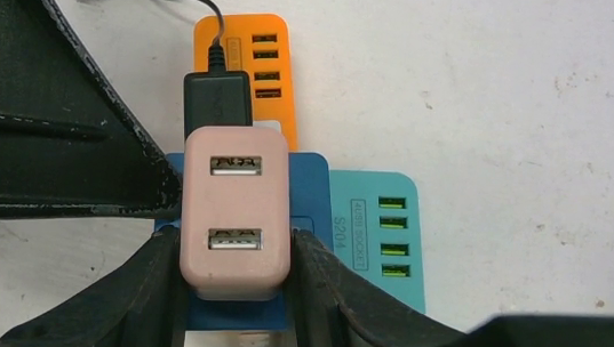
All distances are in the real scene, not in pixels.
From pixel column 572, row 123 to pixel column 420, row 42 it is 97 millimeters.
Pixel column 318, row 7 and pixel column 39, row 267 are 214 millimeters apart.
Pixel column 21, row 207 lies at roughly 118 millimeters from the camera.
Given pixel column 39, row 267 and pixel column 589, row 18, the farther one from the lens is pixel column 589, row 18.
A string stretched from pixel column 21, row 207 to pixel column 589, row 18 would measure 337 millimeters.
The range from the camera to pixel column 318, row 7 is 302 millimeters.
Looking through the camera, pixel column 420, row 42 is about 304 millimeters away.
